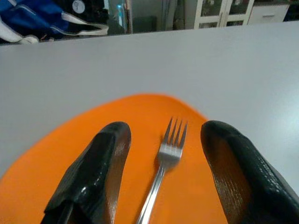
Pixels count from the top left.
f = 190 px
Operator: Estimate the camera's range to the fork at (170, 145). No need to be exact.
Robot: The fork at (170, 145) has a depth from the camera of 0.20 m.
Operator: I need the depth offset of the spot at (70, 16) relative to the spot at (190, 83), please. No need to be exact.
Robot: Along the optical axis, the spot at (70, 16) is offset behind the spot at (190, 83) by 0.33 m.
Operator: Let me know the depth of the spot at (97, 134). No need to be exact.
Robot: The distance from the camera to the spot at (97, 134) is 0.08 m.
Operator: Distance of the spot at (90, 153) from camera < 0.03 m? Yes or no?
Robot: No
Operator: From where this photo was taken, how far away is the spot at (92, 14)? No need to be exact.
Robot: The range from the camera to the spot at (92, 14) is 0.78 m.
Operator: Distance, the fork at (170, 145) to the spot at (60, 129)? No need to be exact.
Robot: The segment joining the fork at (170, 145) and the spot at (60, 129) has a length of 0.13 m.
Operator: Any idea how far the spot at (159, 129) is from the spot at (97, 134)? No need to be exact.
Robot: The spot at (159, 129) and the spot at (97, 134) sit about 0.15 m from each other.
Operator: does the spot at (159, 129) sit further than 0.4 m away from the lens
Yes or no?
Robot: No
